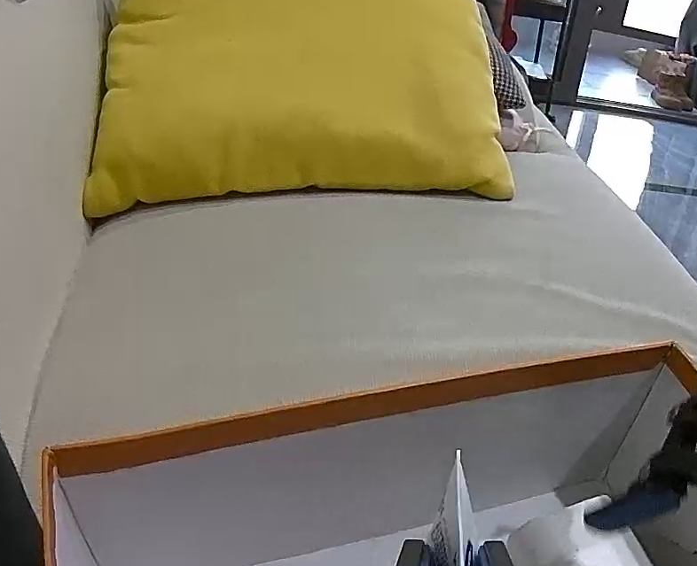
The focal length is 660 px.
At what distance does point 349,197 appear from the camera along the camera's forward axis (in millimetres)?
666

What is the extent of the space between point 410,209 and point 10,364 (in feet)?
1.30

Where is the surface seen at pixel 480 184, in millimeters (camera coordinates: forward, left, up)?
(683, -134, 105)

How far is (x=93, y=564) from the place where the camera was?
262mm

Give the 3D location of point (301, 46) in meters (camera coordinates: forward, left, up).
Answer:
(0.690, 0.056, 0.257)

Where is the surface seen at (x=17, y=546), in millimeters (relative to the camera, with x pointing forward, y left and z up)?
(294, 177, -124)

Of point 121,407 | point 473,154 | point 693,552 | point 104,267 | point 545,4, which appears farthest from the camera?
point 545,4

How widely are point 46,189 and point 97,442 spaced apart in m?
0.40

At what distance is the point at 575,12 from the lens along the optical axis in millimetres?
2219

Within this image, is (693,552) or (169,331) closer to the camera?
(693,552)

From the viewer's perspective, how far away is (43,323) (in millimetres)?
501

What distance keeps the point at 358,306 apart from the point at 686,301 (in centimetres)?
32.6

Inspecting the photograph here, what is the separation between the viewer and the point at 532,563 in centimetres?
31.8

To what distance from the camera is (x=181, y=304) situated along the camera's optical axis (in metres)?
0.53

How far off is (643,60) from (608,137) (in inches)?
45.58

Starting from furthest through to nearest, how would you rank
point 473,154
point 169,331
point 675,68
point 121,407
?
point 675,68 > point 473,154 > point 169,331 > point 121,407

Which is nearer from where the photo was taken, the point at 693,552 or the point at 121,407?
the point at 693,552

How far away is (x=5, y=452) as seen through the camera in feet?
1.11

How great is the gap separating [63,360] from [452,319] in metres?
0.31

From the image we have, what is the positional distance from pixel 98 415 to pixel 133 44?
0.46 metres

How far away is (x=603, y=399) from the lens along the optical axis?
0.32m

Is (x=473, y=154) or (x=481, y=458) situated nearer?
(x=481, y=458)

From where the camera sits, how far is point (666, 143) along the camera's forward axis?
7.705 feet
